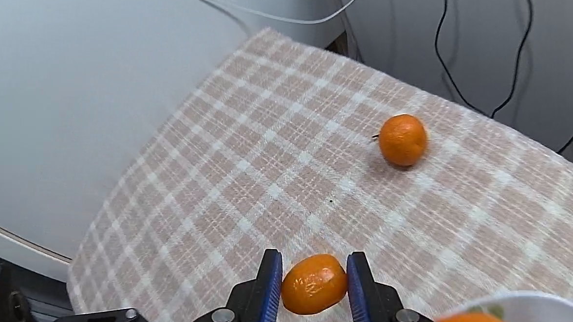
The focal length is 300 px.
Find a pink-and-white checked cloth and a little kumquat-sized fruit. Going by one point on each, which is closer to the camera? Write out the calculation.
Pink-and-white checked cloth: pixel (268, 156), depth ≈ 27.6 cm
Little kumquat-sized fruit: pixel (314, 284), depth ≈ 12.1 cm
Comparison: 12.1 < 27.6
Closer: little kumquat-sized fruit
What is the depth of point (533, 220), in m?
0.172
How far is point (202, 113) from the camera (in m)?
0.342
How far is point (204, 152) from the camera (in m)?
0.309
